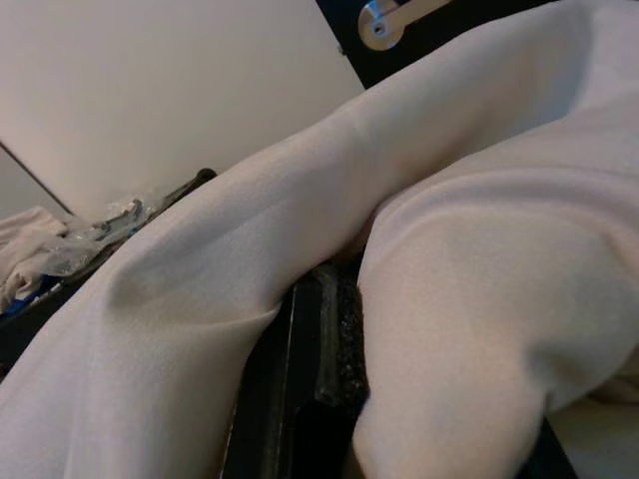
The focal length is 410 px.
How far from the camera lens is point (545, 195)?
0.211ft

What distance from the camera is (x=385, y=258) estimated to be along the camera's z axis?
6.9cm

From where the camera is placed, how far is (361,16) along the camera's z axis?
20.33 inches

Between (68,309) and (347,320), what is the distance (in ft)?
0.172

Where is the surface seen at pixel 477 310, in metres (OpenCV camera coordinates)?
(0.022, 0.011, 0.055)

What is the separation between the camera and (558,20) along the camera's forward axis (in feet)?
0.357

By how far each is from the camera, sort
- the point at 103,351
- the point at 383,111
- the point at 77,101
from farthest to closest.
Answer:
1. the point at 77,101
2. the point at 383,111
3. the point at 103,351

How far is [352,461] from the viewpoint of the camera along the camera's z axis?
56 mm

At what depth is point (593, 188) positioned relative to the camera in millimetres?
63

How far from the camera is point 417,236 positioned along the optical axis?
0.217 ft

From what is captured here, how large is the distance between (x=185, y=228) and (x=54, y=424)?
40 mm

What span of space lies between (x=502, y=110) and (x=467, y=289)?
0.208 feet

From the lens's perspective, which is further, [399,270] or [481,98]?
[481,98]

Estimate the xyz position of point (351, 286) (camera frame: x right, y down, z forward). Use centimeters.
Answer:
(0.6, 1.0, 7.3)

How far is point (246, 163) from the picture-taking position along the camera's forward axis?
79 mm

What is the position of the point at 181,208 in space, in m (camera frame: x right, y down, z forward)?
(-0.025, -0.005, 0.073)

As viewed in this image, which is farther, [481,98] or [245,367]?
[481,98]

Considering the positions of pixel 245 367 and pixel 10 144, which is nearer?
pixel 245 367

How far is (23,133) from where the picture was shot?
846 millimetres

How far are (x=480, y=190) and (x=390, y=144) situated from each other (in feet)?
0.081

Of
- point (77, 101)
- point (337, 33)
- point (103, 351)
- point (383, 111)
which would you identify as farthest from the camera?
point (77, 101)

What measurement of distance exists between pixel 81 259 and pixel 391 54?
570mm

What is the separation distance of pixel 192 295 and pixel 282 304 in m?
0.016
